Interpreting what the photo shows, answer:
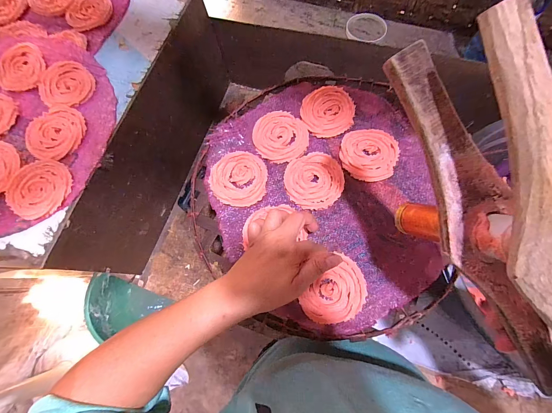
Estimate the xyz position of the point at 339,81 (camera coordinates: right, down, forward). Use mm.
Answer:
(102, -201, 425)

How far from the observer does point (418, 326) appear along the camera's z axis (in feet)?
1.629

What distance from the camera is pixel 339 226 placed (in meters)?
0.359

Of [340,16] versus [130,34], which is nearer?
[130,34]

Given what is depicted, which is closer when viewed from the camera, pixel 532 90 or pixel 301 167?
pixel 532 90

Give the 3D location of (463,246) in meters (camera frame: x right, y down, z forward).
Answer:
(0.136, 0.029, 0.191)

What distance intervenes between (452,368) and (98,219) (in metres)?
0.650

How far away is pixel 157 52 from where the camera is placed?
1.418 feet

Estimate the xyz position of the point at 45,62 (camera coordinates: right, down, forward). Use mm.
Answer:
(-369, -231, 422)

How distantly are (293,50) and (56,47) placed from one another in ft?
1.480

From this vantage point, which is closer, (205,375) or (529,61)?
(529,61)

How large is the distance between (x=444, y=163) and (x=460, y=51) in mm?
530

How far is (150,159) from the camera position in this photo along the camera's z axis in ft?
1.576

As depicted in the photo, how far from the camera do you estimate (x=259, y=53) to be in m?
0.629

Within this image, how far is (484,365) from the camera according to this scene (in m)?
0.463

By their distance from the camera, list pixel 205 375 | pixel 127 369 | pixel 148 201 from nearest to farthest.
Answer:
pixel 127 369 → pixel 148 201 → pixel 205 375

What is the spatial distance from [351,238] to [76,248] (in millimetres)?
395

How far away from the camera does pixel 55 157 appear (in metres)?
0.380

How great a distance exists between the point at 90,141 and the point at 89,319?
108.5 cm

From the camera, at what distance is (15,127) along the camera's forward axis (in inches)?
15.61

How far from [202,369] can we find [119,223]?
100.4 centimetres

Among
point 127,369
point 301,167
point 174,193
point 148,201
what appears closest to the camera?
point 127,369

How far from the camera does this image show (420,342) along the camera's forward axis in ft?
1.594
